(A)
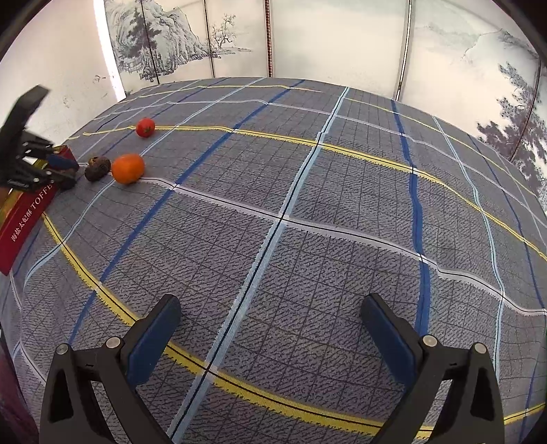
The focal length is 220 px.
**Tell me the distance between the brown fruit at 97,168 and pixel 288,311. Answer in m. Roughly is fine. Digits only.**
0.27

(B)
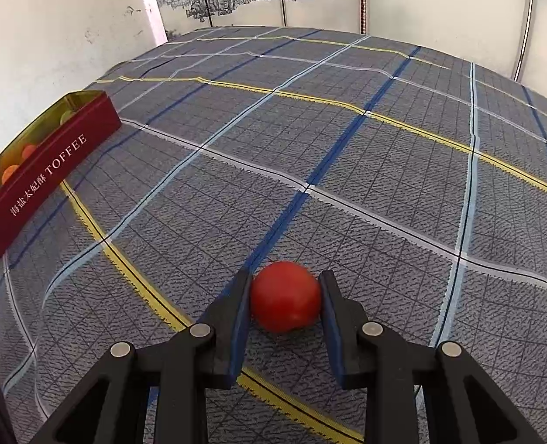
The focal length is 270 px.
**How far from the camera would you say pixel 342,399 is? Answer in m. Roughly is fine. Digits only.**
0.09

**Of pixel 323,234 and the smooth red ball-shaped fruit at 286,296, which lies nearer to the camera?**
smooth red ball-shaped fruit at 286,296

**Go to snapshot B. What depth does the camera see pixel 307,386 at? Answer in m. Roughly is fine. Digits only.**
0.10

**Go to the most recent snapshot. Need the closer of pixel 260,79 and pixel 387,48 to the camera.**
pixel 260,79

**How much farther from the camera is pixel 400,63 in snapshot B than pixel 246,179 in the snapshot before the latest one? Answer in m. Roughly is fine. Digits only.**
0.12

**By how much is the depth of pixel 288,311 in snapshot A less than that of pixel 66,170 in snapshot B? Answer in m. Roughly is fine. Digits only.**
0.12

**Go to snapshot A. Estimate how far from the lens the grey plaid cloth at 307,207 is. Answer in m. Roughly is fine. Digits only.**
0.16

